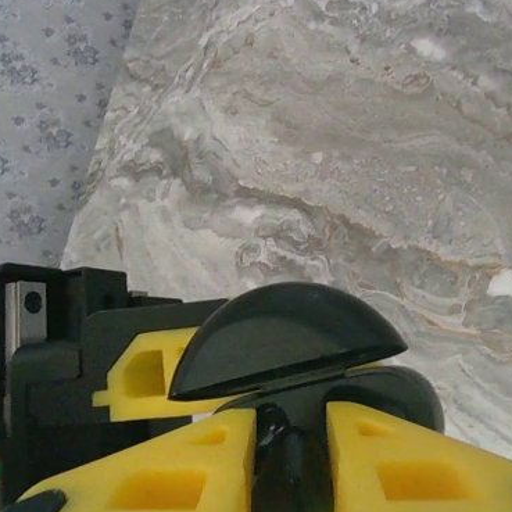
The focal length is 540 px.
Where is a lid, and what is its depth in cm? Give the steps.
Position in the image: (285, 335)
Opposite edges: (180, 356), (376, 310)
Size in pixels = √((376 - 180)² + (356 - 310)²) = 201 px
True size ≈ 3.8 cm
Distance from the camera = focal length · true size / size in pixels = 540 · 3.8 / 201 = 10.2 cm
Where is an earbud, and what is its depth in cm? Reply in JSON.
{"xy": [287, 483], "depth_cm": 9.0}
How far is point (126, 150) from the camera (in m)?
0.621
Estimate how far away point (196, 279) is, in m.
0.487
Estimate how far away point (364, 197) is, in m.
0.392
